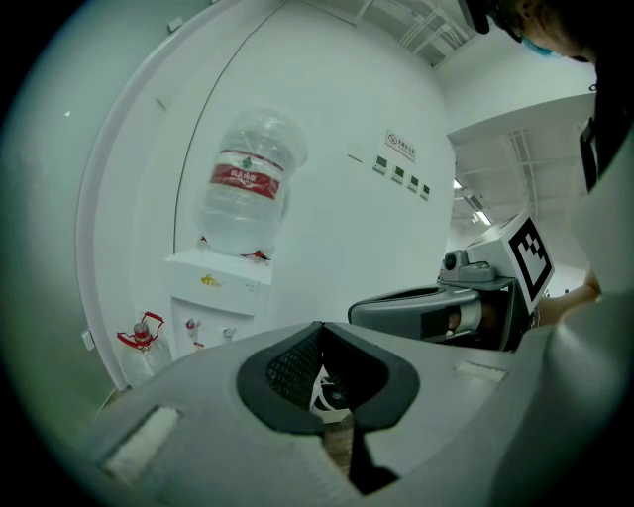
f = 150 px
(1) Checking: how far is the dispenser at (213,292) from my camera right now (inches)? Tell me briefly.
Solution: 12.6 inches or so.
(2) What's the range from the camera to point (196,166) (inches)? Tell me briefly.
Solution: Roughly 17.9 inches.
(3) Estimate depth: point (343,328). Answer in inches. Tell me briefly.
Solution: 3.9 inches or so.
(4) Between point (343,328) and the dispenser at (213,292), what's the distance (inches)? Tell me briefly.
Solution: Somewhere around 14.1 inches.
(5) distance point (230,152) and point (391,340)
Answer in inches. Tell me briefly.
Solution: Approximately 18.5 inches.
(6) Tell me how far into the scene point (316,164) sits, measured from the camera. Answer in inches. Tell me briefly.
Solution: 24.1 inches from the camera.
